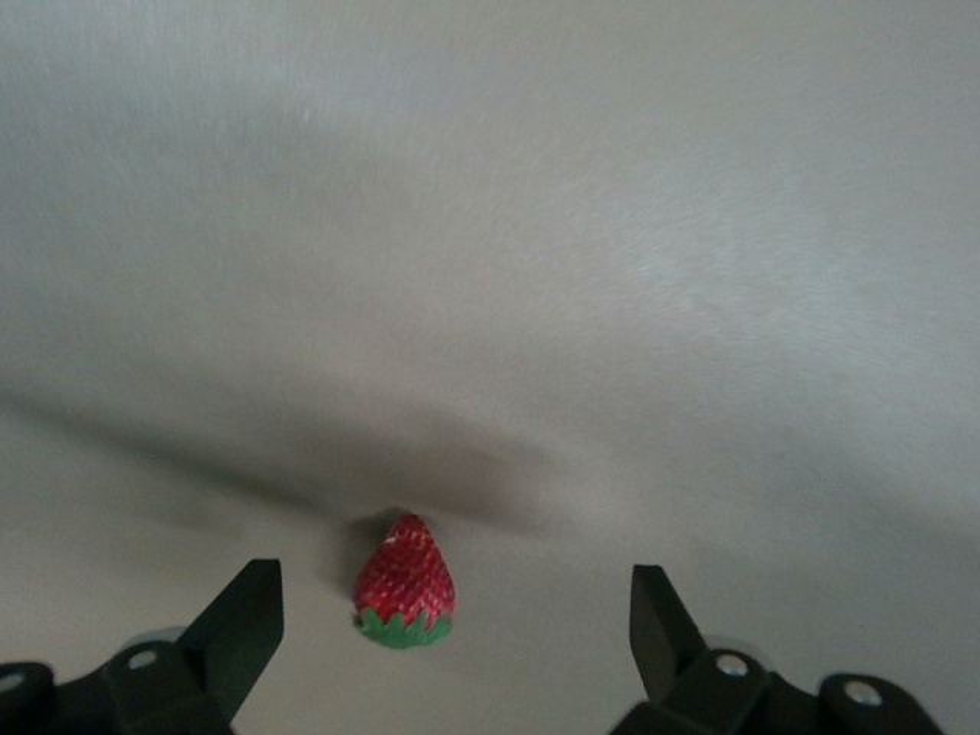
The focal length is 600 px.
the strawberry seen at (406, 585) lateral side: left
